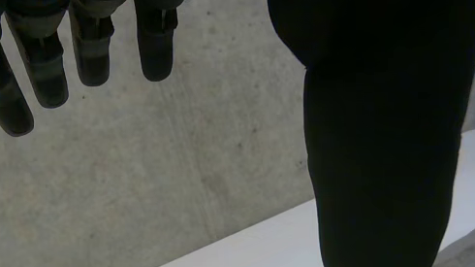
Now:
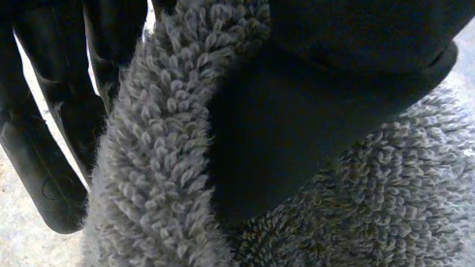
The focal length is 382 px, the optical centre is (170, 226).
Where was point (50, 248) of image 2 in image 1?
[61, 148]
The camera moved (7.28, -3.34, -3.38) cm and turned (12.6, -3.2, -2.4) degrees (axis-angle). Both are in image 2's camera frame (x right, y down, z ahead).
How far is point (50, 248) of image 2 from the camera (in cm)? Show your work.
In image 1: (61, 148)
Lens distortion: small
Without the rotation = (61, 148) rotated by (-12.6, 3.2, 2.4) degrees = (87, 230)
Parallax in x = 87 - 50 = 37 px
Pixels from centre = 87 - 170 = -83 px
Depth = (focal length * move right - pixels from centre * move ahead) / parallax = (382 * 7.28 - (-83) * (-3.38)) / 37 = (2780.96 - 280.54) / 37 = 2500.42 / 37 = 67.6 cm
